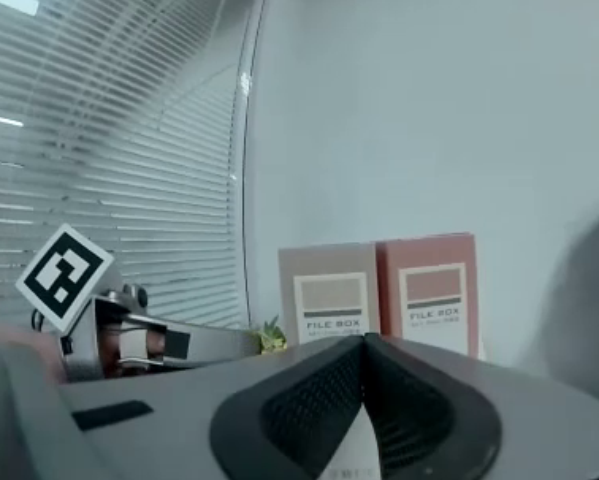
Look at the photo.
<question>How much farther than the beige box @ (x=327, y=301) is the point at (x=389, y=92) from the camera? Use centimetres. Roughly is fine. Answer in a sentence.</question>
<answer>Relative to the beige box @ (x=327, y=301), the point at (x=389, y=92) is further back by 59 cm.</answer>
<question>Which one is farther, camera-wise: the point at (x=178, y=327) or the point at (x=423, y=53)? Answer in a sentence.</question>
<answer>Comparing the point at (x=423, y=53) and the point at (x=178, y=327), the more distant object is the point at (x=423, y=53).</answer>
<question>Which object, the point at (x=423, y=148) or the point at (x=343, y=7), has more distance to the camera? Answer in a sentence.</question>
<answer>Of the pair the point at (x=423, y=148) and the point at (x=343, y=7), the one farther out is the point at (x=343, y=7).</answer>
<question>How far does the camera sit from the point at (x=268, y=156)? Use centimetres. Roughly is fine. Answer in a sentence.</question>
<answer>Relative to the camera, the point at (x=268, y=156) sits at a depth of 79 cm.</answer>
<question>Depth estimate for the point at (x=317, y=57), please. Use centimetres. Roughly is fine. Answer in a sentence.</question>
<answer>The camera is separated from the point at (x=317, y=57) by 90 cm.</answer>
